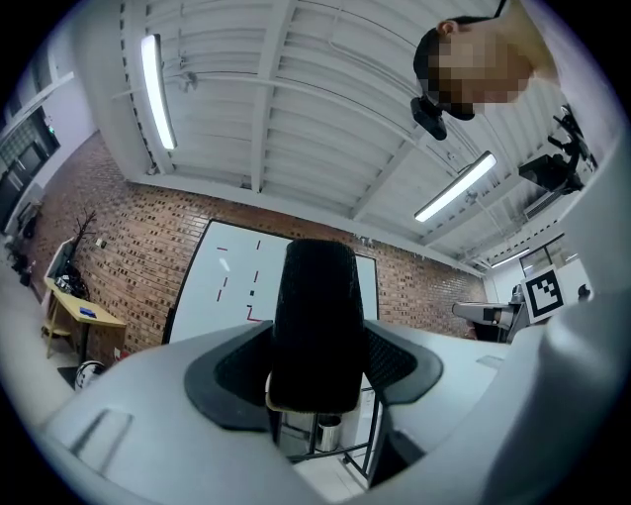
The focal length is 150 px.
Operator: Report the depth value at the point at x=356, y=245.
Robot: 207 cm.
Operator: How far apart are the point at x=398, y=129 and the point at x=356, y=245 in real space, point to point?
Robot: 150 cm.
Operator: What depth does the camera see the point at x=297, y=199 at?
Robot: 226 cm.
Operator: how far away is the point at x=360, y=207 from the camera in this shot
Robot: 211 cm.
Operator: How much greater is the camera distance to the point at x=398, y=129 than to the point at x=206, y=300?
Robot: 49 cm.
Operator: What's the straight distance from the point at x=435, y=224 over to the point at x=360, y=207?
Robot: 164 cm.
